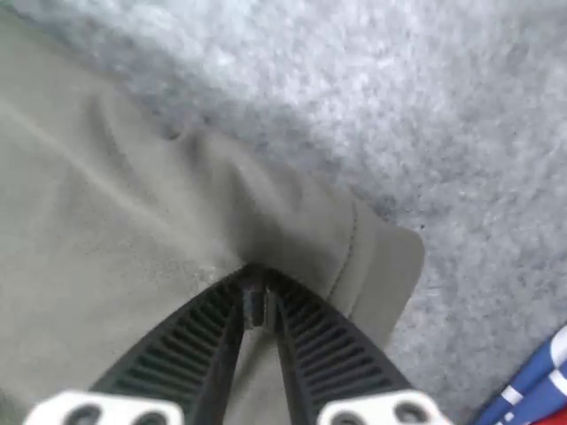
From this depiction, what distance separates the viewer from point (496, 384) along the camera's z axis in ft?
0.498

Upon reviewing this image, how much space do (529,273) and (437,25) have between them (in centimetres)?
8.7

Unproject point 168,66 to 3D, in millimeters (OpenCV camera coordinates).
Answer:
(-31, -40, 112)

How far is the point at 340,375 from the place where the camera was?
8.7 centimetres

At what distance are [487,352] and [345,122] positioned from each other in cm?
10.0

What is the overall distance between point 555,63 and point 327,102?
0.216ft

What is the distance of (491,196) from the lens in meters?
0.127

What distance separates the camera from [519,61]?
4.49 inches

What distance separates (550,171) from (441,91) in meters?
0.044

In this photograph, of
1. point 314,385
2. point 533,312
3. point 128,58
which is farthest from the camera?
point 533,312

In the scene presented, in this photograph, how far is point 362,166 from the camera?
12.3cm

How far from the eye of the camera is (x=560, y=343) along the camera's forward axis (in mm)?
142

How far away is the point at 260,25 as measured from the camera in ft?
0.358

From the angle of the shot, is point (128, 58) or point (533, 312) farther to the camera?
point (533, 312)

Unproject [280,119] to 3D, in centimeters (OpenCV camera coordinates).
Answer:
(0.0, -2.6, 11.8)

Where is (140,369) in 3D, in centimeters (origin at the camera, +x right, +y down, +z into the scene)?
(-3.0, 3.4, 8.6)

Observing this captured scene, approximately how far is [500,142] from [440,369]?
0.276 ft

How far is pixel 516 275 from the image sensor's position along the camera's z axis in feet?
0.448

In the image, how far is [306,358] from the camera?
92 mm

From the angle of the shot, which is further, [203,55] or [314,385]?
[203,55]

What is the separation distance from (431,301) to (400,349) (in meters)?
0.022

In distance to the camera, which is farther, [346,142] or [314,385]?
[346,142]

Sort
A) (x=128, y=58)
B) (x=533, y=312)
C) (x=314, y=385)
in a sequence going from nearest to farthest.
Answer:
1. (x=314, y=385)
2. (x=128, y=58)
3. (x=533, y=312)
